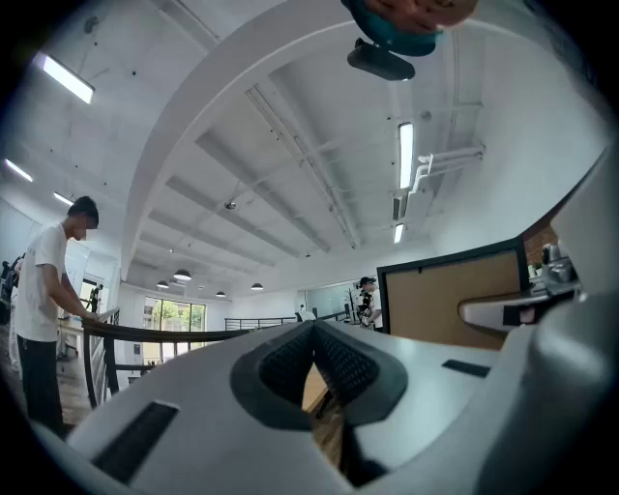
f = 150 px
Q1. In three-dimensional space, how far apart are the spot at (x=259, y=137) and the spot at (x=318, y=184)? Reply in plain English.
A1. About 1.33 m, straight-line.

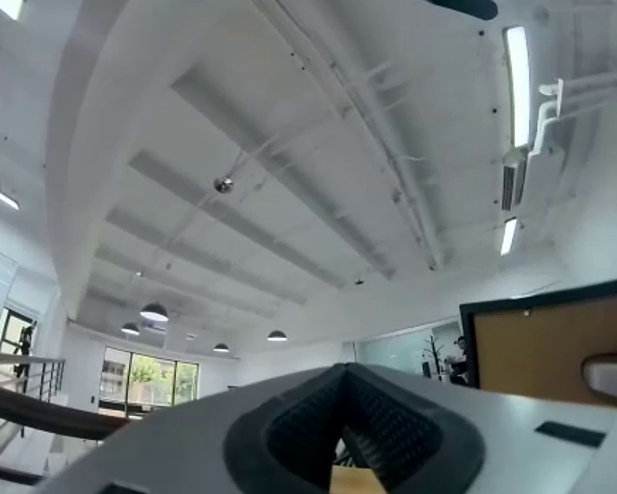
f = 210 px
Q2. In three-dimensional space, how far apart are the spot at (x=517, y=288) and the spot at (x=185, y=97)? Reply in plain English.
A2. About 6.53 m, straight-line.

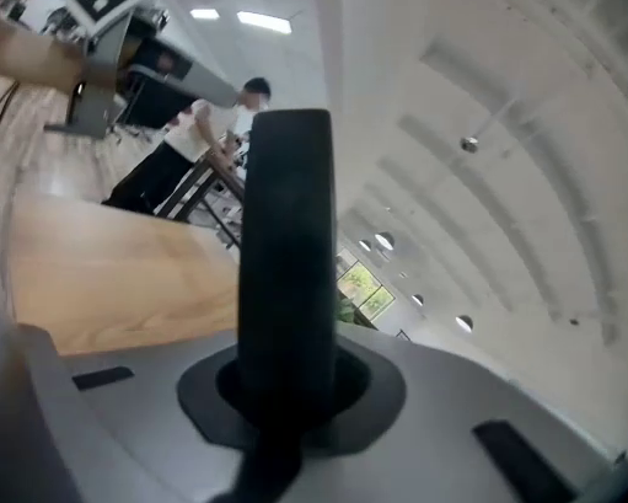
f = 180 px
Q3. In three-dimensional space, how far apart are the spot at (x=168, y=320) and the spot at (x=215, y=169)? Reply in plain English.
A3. About 1.01 m, straight-line.

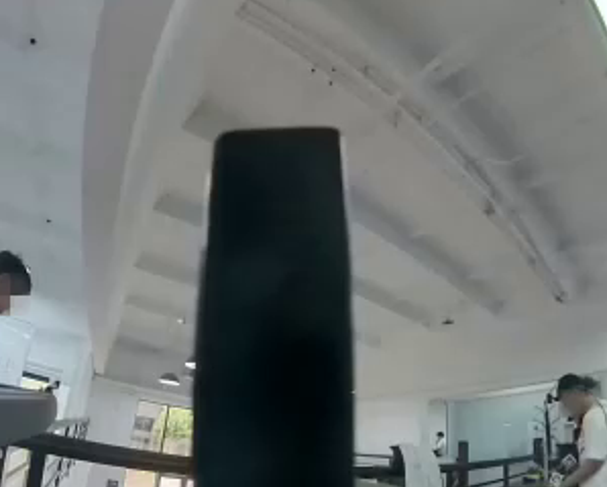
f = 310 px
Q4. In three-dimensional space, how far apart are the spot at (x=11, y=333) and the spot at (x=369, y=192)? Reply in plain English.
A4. About 6.21 m, straight-line.

